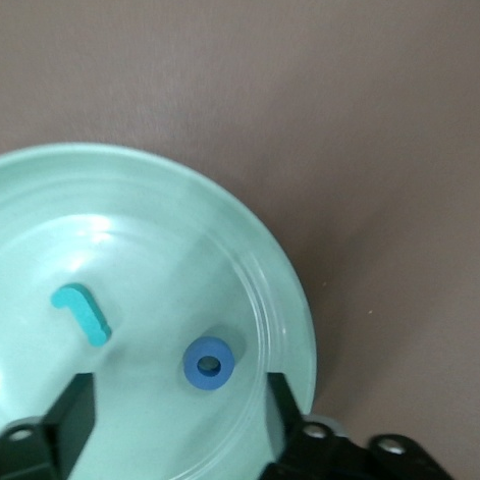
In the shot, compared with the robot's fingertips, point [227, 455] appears lower.
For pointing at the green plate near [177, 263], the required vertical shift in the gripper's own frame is up.
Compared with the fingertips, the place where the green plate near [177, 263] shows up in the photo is higher.
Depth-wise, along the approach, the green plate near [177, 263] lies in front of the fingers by 25 millimetres.
